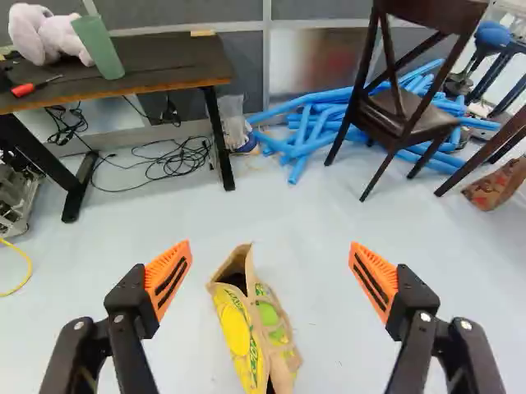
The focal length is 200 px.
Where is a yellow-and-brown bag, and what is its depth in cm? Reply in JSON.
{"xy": [255, 328], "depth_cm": 56.0}
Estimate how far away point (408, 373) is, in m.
0.080
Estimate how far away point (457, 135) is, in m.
1.374
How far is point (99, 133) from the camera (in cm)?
133.9
